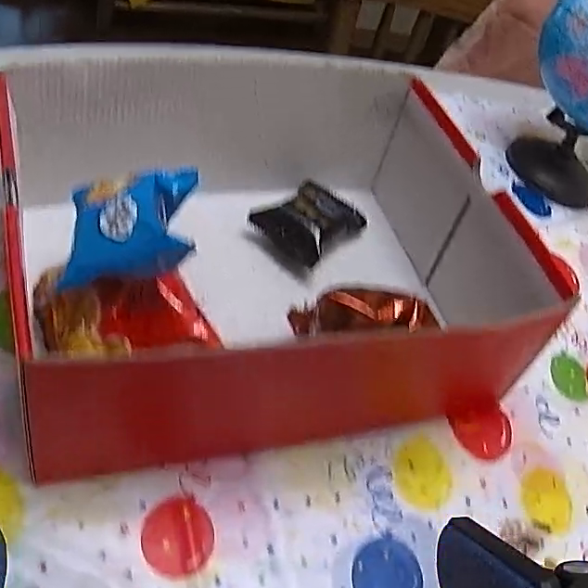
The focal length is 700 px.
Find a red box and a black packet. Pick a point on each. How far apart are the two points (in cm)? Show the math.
Red box: at (277, 392), depth ≈ 31.4 cm
Black packet: at (307, 225), depth ≈ 45.1 cm
Gap across the image ≈ 10.8 cm
Depth gap = 45.1 - 31.4 = 13.7 cm
Straight-line distance = √(gap across the image² + depth gap²) = √(10.8² + 13.7²) = 17.4 cm
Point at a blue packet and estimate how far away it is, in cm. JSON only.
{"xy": [129, 225], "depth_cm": 30.9}
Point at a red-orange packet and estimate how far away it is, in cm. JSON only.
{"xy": [120, 318], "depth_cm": 34.1}
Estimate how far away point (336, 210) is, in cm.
47.2
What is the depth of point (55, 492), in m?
0.339
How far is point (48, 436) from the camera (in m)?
0.300
